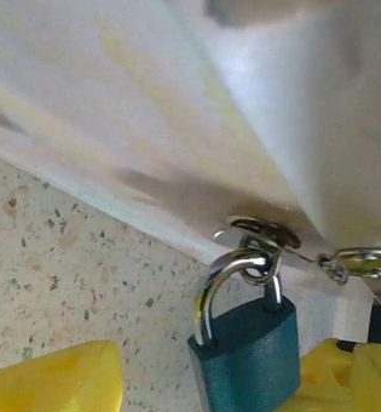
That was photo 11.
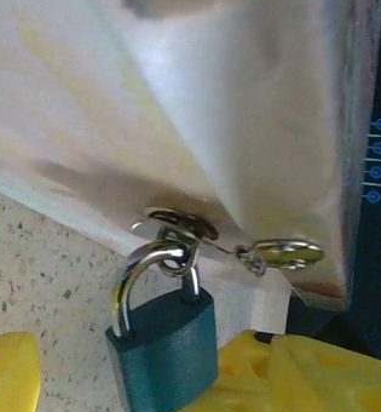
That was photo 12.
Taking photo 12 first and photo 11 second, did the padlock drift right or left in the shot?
right
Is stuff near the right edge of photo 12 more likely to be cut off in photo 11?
yes
